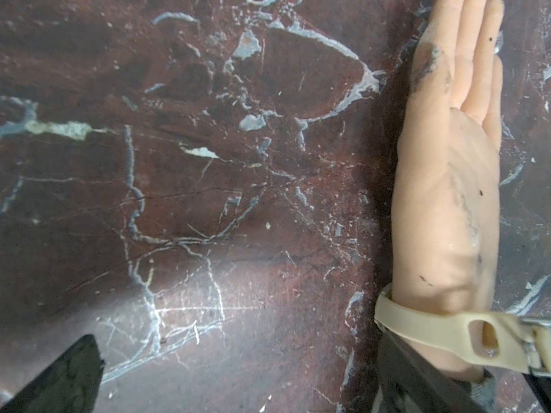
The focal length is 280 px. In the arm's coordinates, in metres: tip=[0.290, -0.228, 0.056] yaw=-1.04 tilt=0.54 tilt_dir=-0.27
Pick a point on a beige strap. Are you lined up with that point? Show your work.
Beige strap: at (530, 350)
Where the gripper would land: (202, 292)
Error right in the picture ≈ 0.123 m
Error up in the picture ≈ -0.018 m
Picture right, in the arm's axes = (cos(yaw), sin(yaw)) = (cos(-1.04), sin(-1.04)) = (0.506, -0.862)
Picture up, in the arm's axes = (-sin(yaw), cos(yaw)) = (0.862, 0.506)
Move = error right · picture right + error up · picture up = 0.123 · (0.506, -0.862) + (-0.018) · (0.862, 0.506) = (0.047, -0.115) m
Target = tip + move = (0.290, -0.228) + (0.047, -0.115) = (0.337, -0.343) m
Distance to move = √(0.047² + (-0.115)²) = 0.124 m
Lined up (within 0.02 m)? 0.124 ≥ 0.02, so no
